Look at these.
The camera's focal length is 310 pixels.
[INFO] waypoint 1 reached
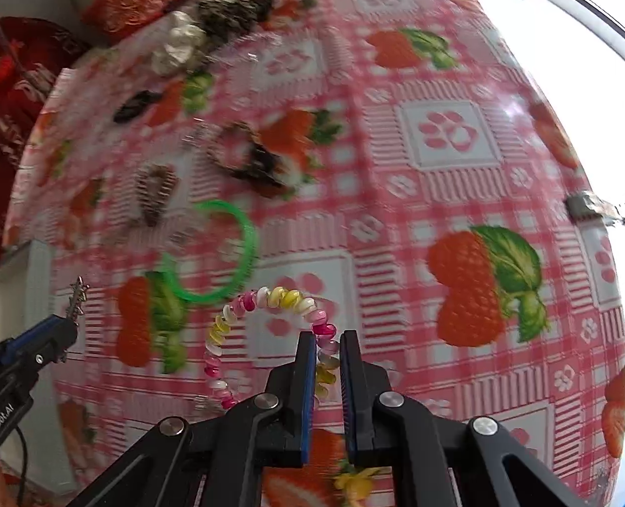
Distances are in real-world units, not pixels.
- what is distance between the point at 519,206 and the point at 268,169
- The point at 268,169 lies at a distance from the point at 519,206 of about 7.4 inches.
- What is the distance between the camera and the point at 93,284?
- From the viewpoint of this photo, the point at 93,284 is 9.6 inches away.
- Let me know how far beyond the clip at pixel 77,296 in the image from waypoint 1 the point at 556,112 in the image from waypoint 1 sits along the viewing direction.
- The camera's distance to the point at 556,112 in the image from waypoint 1 is greater than its distance to the clip at pixel 77,296 in the image from waypoint 1 by 1.5 inches.
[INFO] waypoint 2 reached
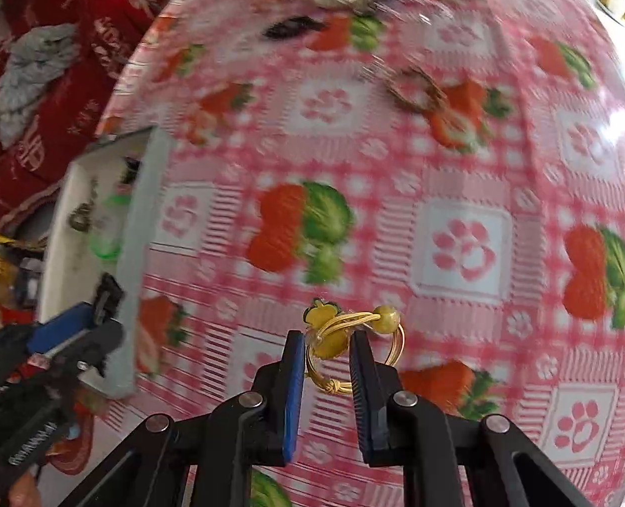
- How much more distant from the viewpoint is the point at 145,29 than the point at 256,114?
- The depth gap between the point at 256,114 and the farther point at 145,29 is 15.5 inches.
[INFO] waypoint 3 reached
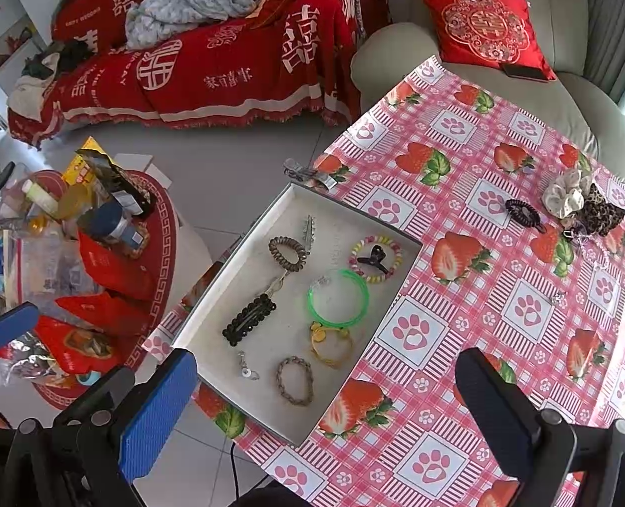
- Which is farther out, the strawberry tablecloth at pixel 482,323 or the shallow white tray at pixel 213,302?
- Between the strawberry tablecloth at pixel 482,323 and the shallow white tray at pixel 213,302, the greater distance from the camera belongs to the shallow white tray.
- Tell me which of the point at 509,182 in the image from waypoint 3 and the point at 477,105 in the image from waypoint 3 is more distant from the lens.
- Of the two, the point at 509,182 in the image from waypoint 3 and the point at 477,105 in the image from waypoint 3, the farther is the point at 477,105 in the image from waypoint 3.
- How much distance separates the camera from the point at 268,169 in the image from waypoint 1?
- The estimated depth of the point at 268,169 in the image from waypoint 1 from the camera is 8.8 inches.
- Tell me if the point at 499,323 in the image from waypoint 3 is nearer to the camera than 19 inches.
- Yes
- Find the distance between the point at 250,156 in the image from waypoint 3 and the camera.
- From the lens, the point at 250,156 in the image from waypoint 3 is about 49.0 inches away.
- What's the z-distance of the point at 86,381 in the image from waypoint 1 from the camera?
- Relative to the camera, the point at 86,381 in the image from waypoint 1 sits at a depth of 8.5 inches.
